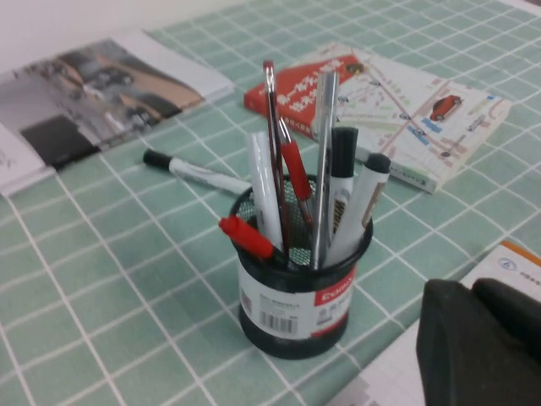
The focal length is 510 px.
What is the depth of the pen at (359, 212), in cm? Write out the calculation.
Real size ≈ 1.4 cm
Edge pixels: (346, 207), (370, 217)
Apparent size = sqrt((370 - 346)^2 + (217 - 207)^2) = 26 px
Distance = focal length * real size / apparent size = 510 * 1.4 / 26 = 27.5 cm
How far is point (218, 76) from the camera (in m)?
0.618
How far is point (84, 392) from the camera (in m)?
0.344
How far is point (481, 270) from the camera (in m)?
0.403
